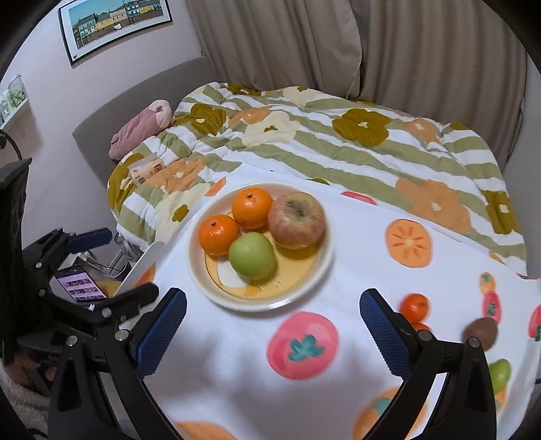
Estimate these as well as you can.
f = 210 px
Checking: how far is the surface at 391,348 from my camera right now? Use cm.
Roughly 7 centimetres

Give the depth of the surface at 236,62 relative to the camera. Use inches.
Roughly 44 inches

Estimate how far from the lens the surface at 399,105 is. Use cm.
Roughly 86 centimetres

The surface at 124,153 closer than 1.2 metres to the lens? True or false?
True

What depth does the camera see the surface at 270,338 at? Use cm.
Roughly 22 centimetres

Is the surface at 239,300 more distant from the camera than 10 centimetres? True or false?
True

